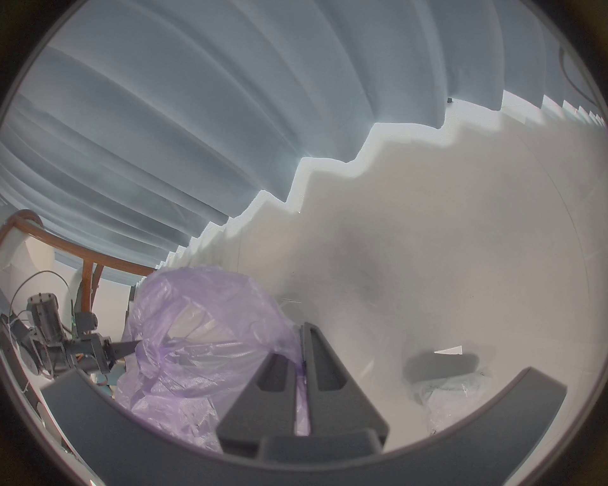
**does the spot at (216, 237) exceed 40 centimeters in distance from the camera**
Yes

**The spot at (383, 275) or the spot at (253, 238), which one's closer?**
The spot at (383, 275)

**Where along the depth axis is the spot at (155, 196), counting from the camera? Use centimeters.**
40.8 centimeters

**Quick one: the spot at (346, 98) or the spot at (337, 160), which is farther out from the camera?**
The spot at (337, 160)

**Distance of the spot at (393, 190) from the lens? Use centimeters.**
26.5 centimeters

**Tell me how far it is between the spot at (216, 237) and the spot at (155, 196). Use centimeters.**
25.9 centimeters

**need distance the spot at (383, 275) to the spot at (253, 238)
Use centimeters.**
33.8 centimeters

